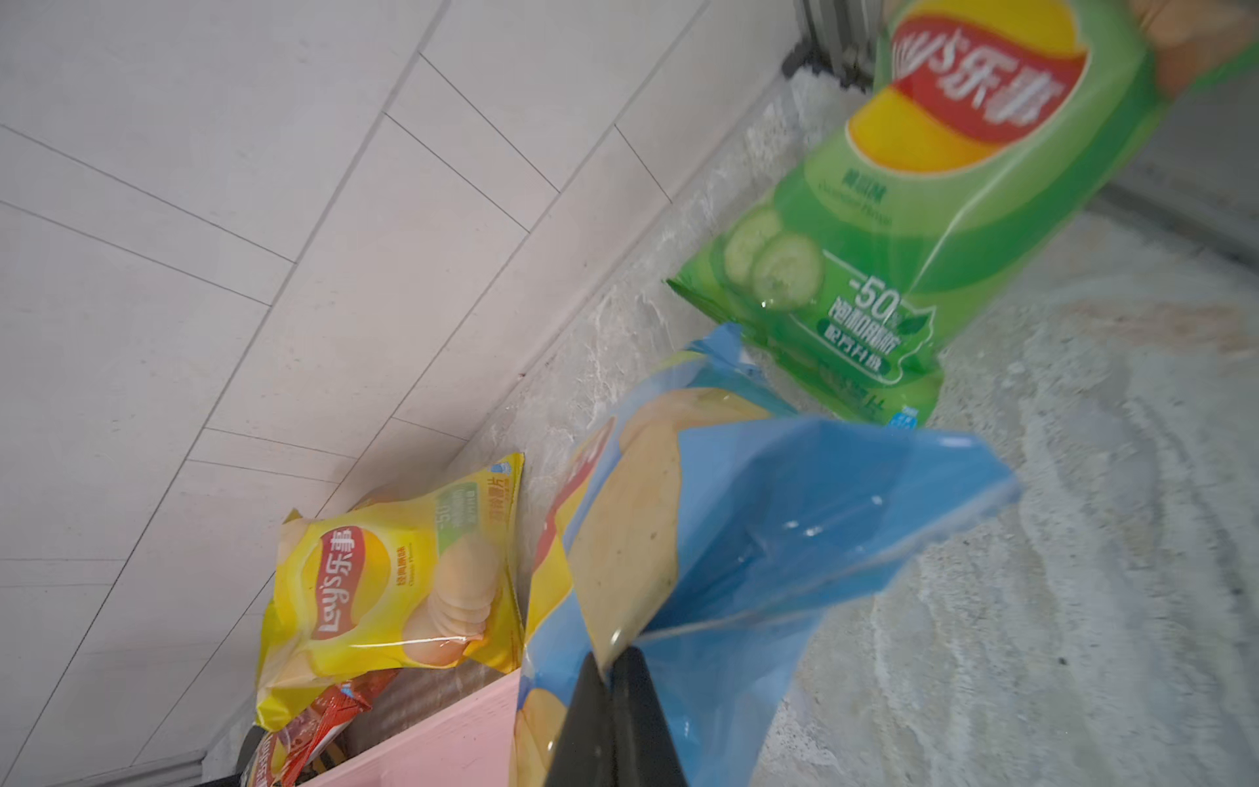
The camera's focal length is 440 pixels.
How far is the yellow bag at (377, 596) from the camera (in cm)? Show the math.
Real size: about 19.5 cm
Edge pixels: (263, 625), (513, 562)
Size in the image = sqrt((513 - 263)^2 + (625 - 562)^2) = 258 px
Depth = focal length * real size / size in the image = 440 * 19.5 / 258 = 33.3 cm
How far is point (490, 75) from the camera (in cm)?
26.5
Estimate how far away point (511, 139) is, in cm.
29.5
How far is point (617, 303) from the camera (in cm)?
37.6
